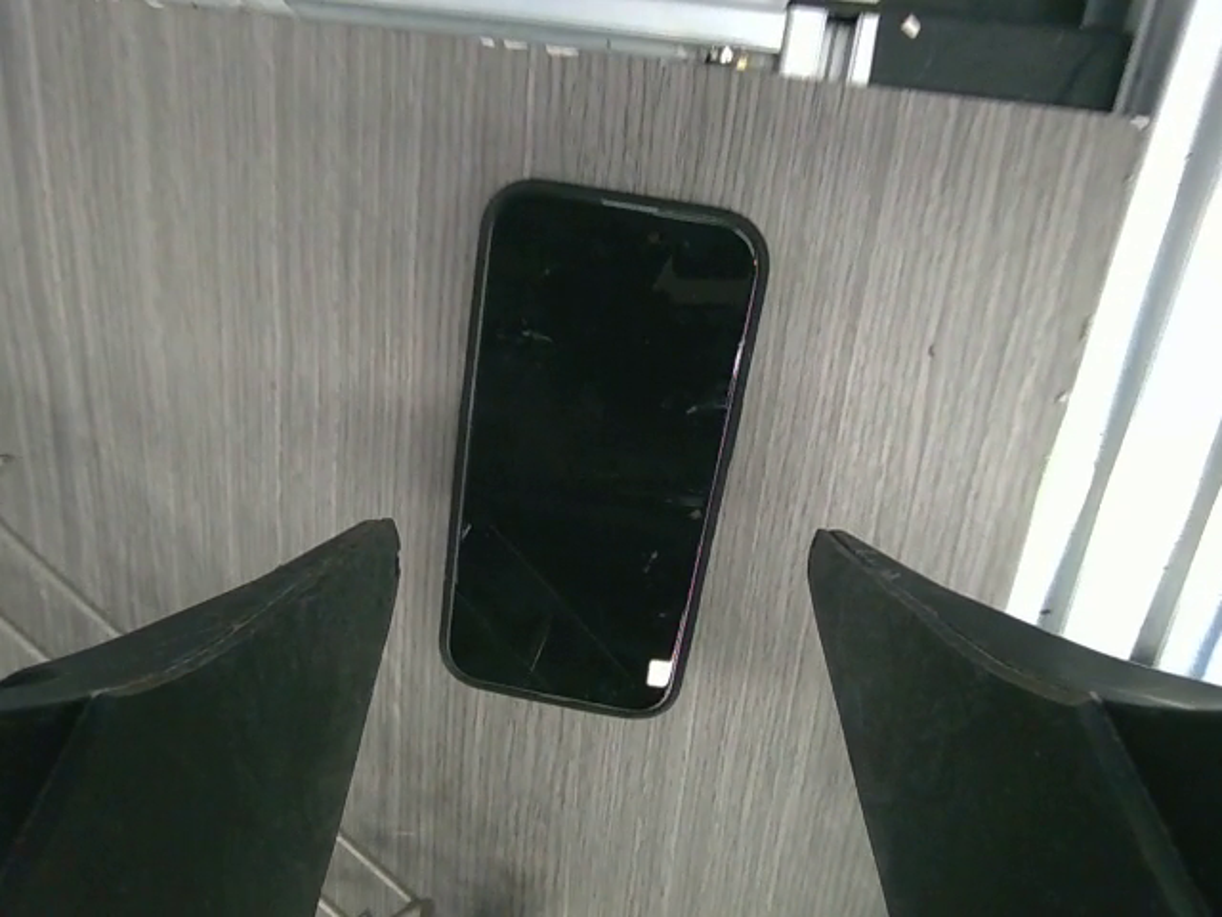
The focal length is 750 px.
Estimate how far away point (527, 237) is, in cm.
19.8
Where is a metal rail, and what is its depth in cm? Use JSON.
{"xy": [1127, 383], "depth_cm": 20.1}
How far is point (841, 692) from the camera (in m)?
0.129
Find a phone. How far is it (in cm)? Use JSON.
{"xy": [602, 444], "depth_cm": 21.1}
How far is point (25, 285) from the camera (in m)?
0.219
